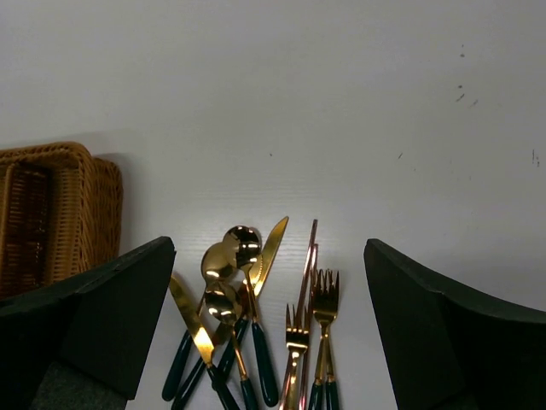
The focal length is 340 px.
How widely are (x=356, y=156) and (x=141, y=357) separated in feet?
0.93

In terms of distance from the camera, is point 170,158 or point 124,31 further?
point 124,31

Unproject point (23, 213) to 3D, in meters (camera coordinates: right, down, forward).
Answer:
(-0.323, 0.013, 0.415)

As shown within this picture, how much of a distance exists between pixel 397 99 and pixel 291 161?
12.7 cm

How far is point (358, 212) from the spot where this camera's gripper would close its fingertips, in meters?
0.21

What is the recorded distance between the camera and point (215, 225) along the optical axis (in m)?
0.38

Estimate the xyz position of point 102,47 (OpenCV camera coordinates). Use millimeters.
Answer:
(-251, -219, 468)

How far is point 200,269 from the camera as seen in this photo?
369 millimetres

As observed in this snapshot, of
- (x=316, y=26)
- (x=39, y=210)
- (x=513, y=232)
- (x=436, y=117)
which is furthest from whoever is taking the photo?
(x=39, y=210)

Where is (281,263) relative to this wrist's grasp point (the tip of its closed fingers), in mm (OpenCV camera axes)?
(7, 45, 205)

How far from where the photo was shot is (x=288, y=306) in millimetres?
345

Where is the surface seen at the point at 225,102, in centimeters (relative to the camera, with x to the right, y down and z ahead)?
(-6.6, -11.9, 40.0)

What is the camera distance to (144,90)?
0.44 metres

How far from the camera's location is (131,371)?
110mm

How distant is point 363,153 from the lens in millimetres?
346

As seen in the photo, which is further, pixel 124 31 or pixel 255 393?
pixel 124 31

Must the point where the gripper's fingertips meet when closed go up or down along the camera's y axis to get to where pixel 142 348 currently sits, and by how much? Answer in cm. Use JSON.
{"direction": "down", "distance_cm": 3.3}

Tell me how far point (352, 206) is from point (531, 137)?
174 millimetres

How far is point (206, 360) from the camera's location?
13.62 inches

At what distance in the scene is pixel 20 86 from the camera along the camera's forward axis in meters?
0.50

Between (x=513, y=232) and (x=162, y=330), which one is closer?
(x=513, y=232)

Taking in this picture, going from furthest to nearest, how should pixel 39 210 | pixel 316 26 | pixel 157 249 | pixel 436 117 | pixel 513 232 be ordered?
pixel 39 210
pixel 316 26
pixel 436 117
pixel 513 232
pixel 157 249

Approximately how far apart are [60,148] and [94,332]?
1.223 feet

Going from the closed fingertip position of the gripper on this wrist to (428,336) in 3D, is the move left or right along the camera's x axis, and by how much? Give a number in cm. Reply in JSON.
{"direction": "right", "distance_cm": 4.4}

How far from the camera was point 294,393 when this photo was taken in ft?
1.08

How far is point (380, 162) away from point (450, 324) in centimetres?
28.1

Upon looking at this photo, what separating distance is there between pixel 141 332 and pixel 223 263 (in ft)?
0.82
